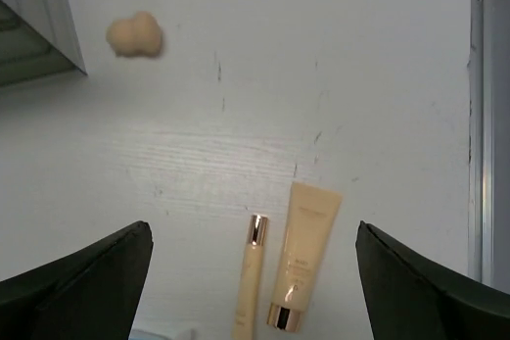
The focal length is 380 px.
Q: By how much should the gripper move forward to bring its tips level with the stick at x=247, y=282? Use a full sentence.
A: For the fingertips to be even with the stick at x=247, y=282, the arm must advance 8.8 cm.
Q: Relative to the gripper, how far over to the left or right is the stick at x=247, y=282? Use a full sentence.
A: To be in line with the stick at x=247, y=282, the fingertips should slide 1.7 cm to the left.
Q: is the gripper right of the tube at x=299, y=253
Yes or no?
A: No.
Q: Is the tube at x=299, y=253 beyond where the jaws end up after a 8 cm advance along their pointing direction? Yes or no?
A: Yes.
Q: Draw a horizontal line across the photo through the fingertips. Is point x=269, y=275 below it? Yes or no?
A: Yes.
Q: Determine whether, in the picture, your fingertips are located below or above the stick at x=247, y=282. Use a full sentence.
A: The fingertips appear above the stick at x=247, y=282 in the picture.
